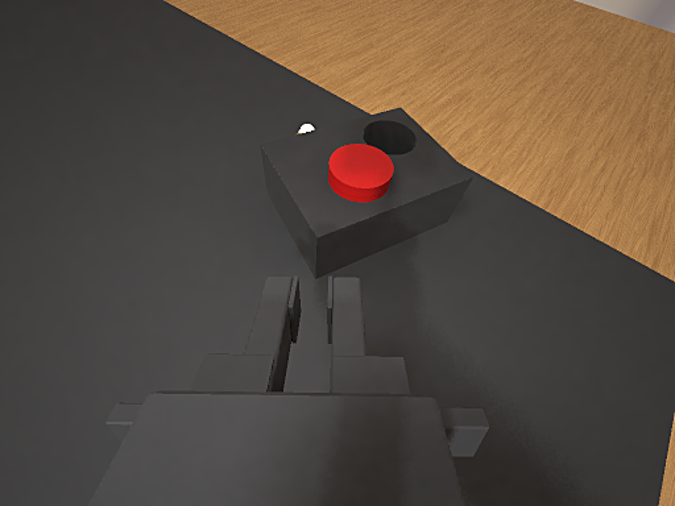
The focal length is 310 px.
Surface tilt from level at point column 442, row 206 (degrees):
90 degrees
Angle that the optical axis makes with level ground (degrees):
57 degrees
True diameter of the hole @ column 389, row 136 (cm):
5 cm
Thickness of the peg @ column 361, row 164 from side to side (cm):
5 cm
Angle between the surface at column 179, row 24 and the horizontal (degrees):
0 degrees
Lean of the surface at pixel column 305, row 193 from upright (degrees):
90 degrees
